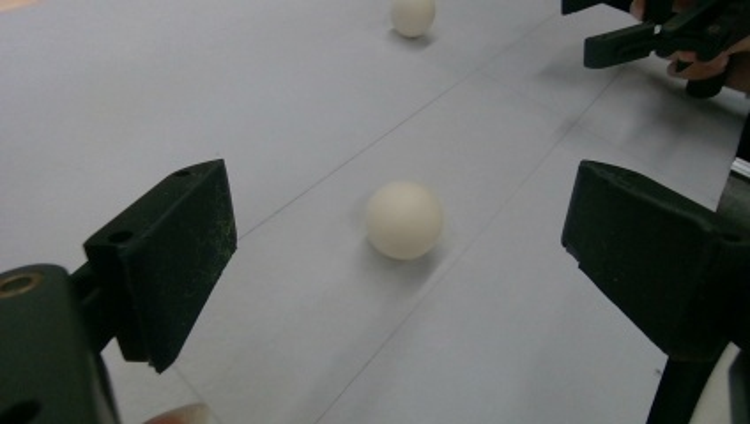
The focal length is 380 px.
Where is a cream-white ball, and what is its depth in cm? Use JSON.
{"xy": [404, 209], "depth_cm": 18.3}
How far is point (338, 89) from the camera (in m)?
0.29
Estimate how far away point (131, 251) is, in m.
0.06
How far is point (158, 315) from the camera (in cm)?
6.7
